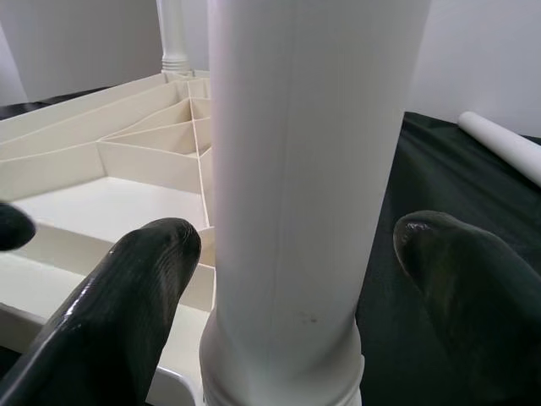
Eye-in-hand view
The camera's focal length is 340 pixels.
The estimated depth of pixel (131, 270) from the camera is 66 mm.
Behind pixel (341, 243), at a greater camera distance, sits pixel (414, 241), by 21 mm.
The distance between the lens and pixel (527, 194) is 276 mm.
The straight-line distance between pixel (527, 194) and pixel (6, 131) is 481 mm.
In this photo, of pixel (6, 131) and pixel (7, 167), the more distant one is pixel (6, 131).
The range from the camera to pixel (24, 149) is 305 mm.
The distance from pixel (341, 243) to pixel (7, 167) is 303 mm.
